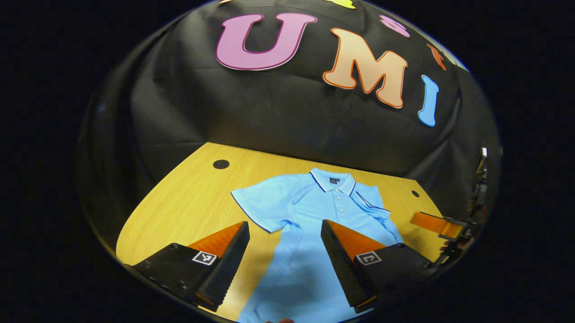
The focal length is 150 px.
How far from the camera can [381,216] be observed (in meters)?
0.301

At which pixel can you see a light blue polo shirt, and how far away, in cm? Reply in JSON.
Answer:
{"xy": [310, 211], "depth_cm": 31.6}

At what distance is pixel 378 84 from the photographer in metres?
0.330

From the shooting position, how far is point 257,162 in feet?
1.485

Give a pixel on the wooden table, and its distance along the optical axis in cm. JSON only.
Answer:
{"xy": [188, 197], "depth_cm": 27.2}

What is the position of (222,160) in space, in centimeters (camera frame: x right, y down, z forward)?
(-20.6, -1.6, 42.2)

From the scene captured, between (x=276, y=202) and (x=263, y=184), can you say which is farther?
(x=263, y=184)

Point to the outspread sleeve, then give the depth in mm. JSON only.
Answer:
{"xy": [263, 206], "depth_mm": 306}

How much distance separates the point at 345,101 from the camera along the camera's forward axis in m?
0.386

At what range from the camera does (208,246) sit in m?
0.083

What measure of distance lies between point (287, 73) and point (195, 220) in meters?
0.483

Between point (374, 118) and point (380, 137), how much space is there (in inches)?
3.72

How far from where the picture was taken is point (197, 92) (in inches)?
14.29

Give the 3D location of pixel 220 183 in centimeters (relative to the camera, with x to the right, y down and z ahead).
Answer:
(-17.4, 5.3, 34.0)

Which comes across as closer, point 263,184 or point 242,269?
point 242,269

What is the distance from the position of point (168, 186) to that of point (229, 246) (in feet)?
1.064

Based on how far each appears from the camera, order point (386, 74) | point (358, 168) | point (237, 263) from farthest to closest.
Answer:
point (358, 168) → point (386, 74) → point (237, 263)

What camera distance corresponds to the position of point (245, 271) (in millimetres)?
170

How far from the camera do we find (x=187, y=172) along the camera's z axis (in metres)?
0.339

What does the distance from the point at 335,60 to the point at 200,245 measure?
1.718ft
